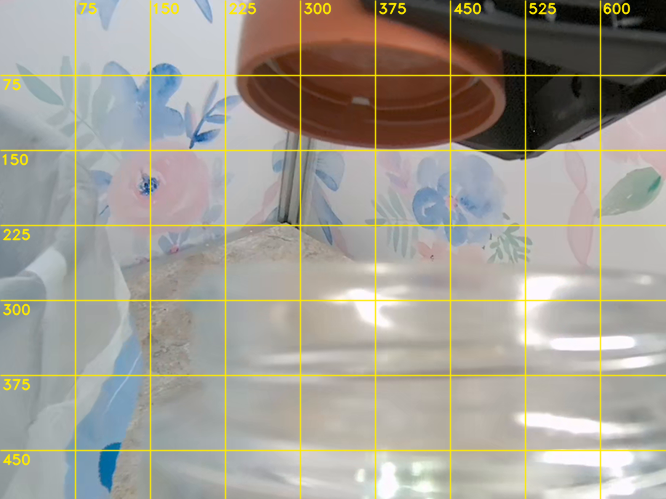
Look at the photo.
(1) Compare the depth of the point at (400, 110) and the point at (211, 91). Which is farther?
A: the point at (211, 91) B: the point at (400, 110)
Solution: A: the point at (211, 91)
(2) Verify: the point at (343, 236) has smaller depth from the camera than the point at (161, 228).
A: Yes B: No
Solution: B: No
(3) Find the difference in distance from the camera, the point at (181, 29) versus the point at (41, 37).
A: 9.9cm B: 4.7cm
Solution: A: 9.9cm
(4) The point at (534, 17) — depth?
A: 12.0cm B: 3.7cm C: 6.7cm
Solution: A: 12.0cm
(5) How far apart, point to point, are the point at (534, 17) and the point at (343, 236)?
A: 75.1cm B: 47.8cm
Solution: A: 75.1cm
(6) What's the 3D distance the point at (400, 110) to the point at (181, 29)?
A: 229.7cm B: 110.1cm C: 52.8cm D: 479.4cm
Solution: C: 52.8cm
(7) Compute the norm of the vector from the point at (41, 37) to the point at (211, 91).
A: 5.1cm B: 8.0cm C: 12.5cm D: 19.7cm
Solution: D: 19.7cm
